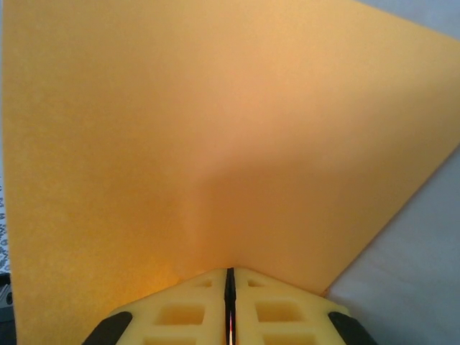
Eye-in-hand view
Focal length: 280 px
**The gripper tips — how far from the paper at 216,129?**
50 millimetres

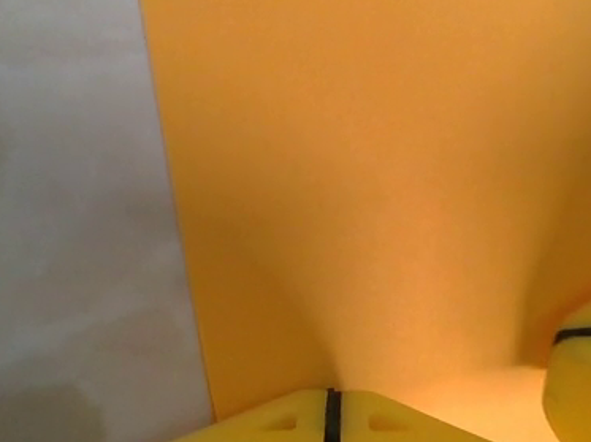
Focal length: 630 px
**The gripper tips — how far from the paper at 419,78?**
53 millimetres

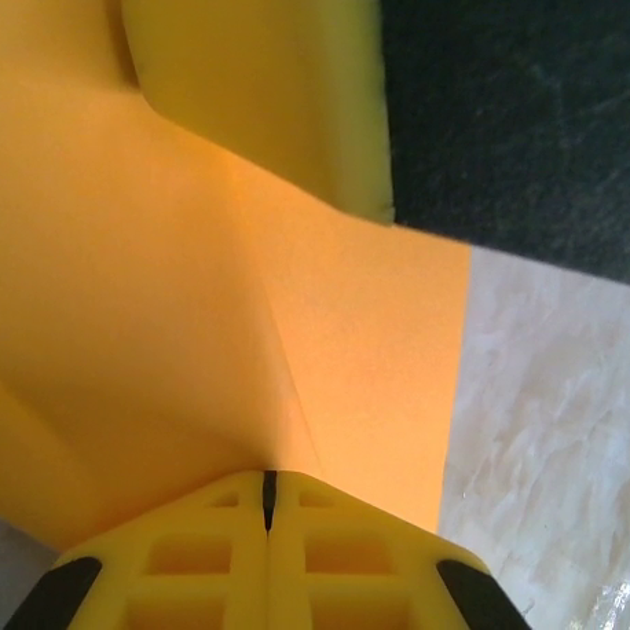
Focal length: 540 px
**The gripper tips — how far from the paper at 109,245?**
52 millimetres

